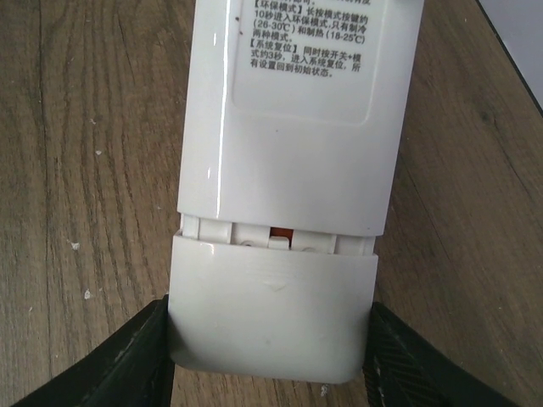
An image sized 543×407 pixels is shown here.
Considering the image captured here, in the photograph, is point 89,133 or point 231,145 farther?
point 89,133

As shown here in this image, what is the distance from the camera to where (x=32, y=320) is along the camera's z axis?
0.192 metres

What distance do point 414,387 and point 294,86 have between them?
0.066 metres

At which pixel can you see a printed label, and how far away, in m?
[305, 51], 0.074 m

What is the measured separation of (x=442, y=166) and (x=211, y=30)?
30.9 centimetres

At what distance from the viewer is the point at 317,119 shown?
7.7 cm

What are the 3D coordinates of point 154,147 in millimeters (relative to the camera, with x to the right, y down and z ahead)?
(-87, -42, 250)

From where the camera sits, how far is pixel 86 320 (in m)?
0.199

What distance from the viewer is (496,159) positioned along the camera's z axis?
0.348 metres

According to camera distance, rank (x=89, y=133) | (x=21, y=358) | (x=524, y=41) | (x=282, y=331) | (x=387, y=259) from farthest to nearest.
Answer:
(x=524, y=41) > (x=387, y=259) > (x=89, y=133) > (x=21, y=358) > (x=282, y=331)

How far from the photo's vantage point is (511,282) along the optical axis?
0.295 m

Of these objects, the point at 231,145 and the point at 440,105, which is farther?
the point at 440,105

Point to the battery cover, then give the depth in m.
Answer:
[271, 314], 0.081 m

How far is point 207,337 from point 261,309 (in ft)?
0.050

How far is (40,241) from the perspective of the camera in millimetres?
207

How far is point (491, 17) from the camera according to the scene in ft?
1.539

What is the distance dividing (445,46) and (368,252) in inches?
16.32

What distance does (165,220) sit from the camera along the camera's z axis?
0.233 metres

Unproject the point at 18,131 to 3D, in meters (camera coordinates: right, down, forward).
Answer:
(-0.175, -0.050, 0.227)
